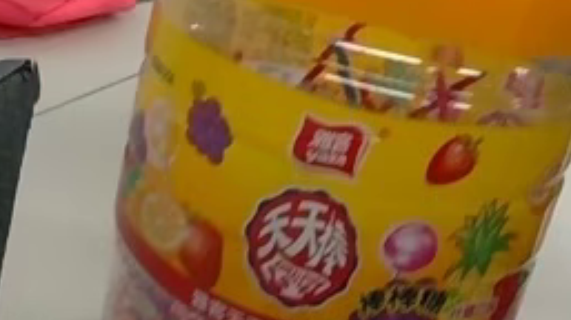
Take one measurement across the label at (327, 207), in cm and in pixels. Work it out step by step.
Real size ≈ 11.2 cm
Endpoints: (128, 162), (533, 255)
Size in pixels = sqrt((533 - 128)^2 + (255 - 162)^2) = 416 px
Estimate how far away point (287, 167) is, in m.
0.208
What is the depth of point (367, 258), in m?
0.211
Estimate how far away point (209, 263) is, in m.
0.223
